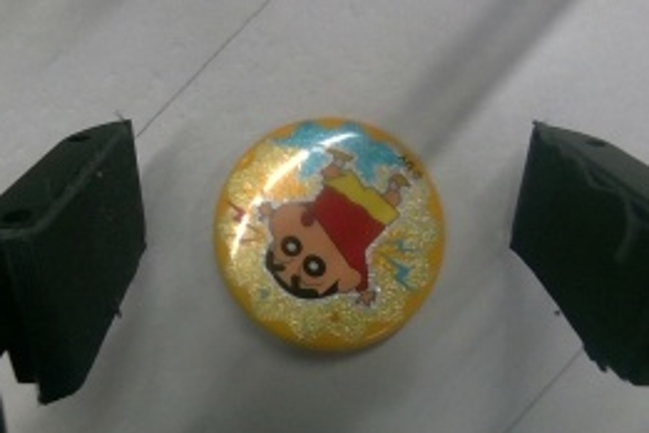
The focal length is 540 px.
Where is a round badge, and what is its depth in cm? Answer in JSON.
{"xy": [326, 232], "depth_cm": 10.0}
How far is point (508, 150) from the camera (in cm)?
10.8
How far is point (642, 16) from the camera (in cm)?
10.8
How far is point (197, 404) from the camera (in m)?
0.107
